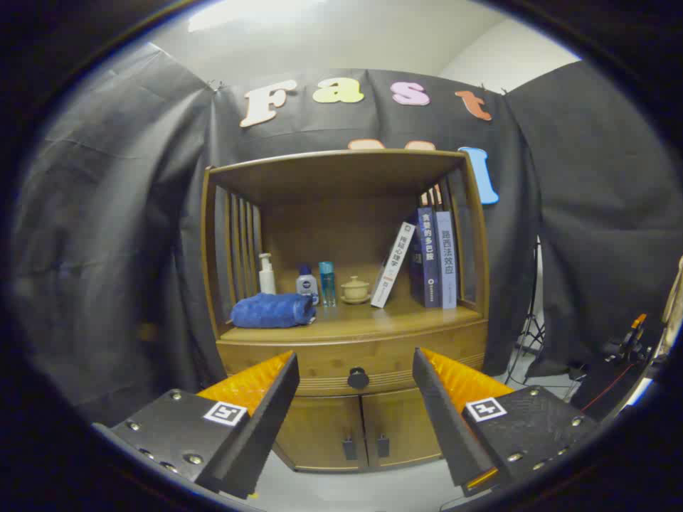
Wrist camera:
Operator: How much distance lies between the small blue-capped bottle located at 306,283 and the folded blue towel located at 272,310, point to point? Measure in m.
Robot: 0.230
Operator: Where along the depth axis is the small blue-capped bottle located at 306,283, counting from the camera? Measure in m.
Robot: 0.675
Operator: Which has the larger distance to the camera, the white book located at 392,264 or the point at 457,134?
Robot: point at 457,134
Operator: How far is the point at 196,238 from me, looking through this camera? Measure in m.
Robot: 0.746
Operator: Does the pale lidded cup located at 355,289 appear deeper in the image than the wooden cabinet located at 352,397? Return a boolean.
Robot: True
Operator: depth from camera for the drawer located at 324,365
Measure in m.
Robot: 0.375
